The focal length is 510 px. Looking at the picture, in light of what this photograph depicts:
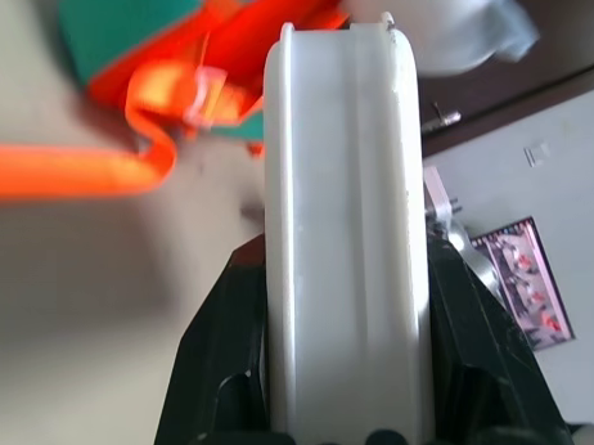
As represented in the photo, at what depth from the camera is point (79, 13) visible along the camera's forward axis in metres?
0.28

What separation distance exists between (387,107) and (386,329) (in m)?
0.04

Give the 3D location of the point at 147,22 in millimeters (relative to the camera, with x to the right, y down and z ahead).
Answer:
(-80, -107, 273)

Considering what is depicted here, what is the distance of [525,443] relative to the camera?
6.3 cm

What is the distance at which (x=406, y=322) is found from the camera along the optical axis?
89 mm

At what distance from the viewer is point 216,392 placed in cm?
7.6

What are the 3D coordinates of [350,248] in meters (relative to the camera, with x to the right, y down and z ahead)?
(0.010, 0.005, 0.092)

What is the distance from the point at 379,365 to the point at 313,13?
10.15 inches

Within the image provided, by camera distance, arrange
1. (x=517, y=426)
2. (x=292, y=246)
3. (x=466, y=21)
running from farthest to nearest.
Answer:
(x=466, y=21), (x=292, y=246), (x=517, y=426)

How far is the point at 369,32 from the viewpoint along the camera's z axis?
0.10 metres

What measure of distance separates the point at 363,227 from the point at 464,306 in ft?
0.07

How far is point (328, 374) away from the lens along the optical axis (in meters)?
0.09

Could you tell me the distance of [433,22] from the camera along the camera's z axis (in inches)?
10.45

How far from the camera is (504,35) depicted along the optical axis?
26.1 centimetres

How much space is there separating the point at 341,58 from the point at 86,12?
0.23m

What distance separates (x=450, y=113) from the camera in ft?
7.74

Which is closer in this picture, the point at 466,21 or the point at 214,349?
the point at 214,349

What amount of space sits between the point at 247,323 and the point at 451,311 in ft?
0.12

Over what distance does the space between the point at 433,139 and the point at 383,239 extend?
2478 millimetres

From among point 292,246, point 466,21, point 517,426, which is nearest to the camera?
point 517,426

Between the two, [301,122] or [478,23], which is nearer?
[301,122]

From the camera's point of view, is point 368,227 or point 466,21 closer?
point 368,227

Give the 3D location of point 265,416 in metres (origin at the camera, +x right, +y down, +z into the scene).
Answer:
(-0.005, 0.033, 0.085)
